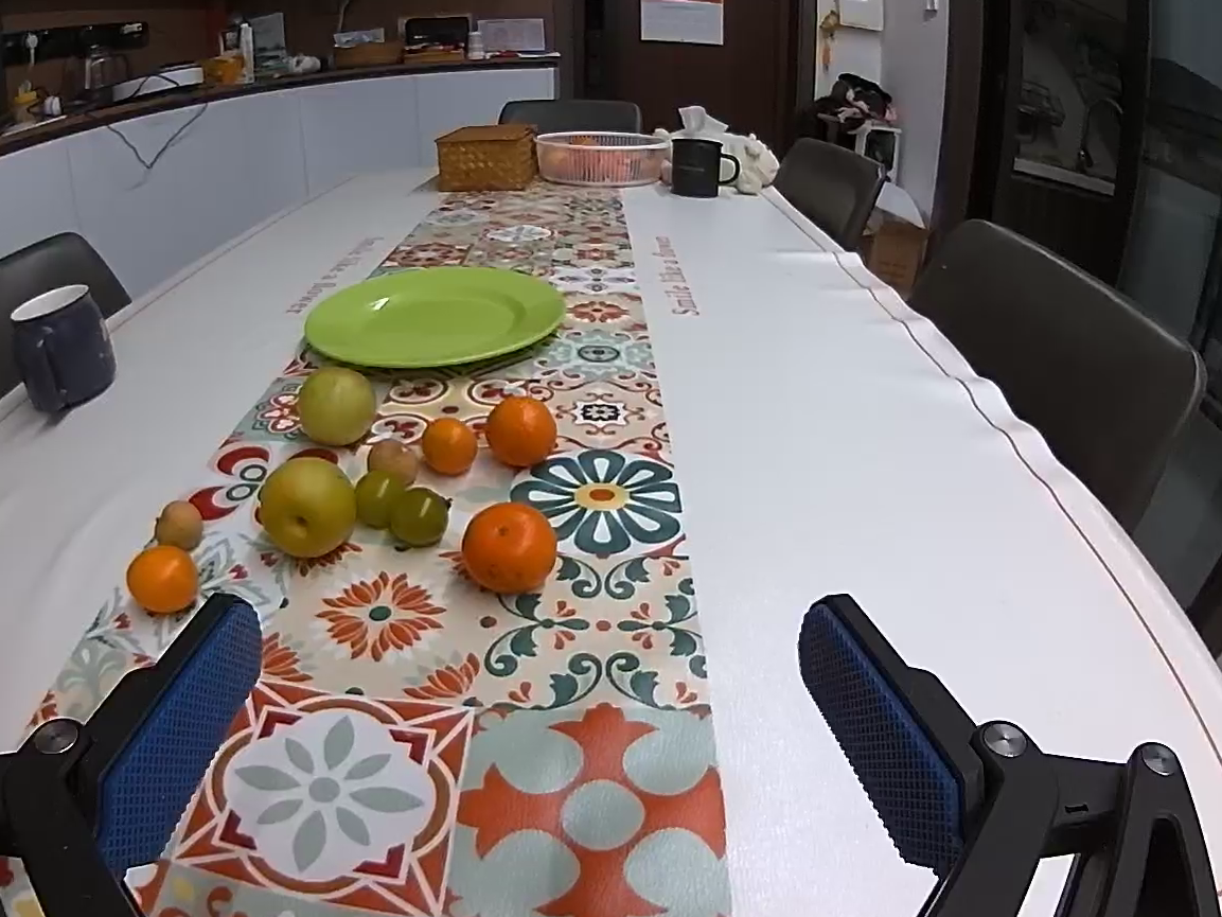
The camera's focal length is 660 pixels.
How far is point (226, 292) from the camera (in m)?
0.677
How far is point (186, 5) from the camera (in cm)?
179.5
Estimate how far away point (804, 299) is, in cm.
62.0
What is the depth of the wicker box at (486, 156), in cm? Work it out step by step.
Actual size ≈ 17.3 cm
Edges: (437, 159), (535, 155)
Size in the image = √((535 - 437)² + (159 - 155)²) = 98 px
Distance = focal length · actual size / size in the image = 660 · 17.3 / 98 = 116.5 cm
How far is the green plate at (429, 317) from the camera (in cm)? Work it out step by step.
Actual size ≈ 21.7 cm
Edges: (305, 324), (563, 310)
Size in the image = √((563 - 305)² + (324 - 310)²) = 258 px
Distance = focal length · actual size / size in the image = 660 · 21.7 / 258 = 55.5 cm
